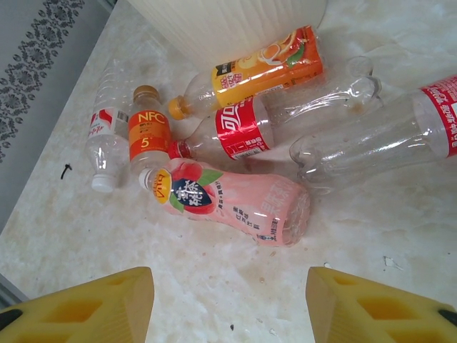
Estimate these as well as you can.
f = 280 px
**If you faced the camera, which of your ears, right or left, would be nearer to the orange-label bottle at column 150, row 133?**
Right.

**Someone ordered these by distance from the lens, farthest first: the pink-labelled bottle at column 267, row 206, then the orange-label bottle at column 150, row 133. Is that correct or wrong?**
Wrong.

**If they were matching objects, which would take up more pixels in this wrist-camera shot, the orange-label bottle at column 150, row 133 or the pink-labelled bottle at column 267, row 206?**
The pink-labelled bottle.

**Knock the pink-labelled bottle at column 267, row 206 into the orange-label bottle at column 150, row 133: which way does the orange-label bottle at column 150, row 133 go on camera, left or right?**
Left.

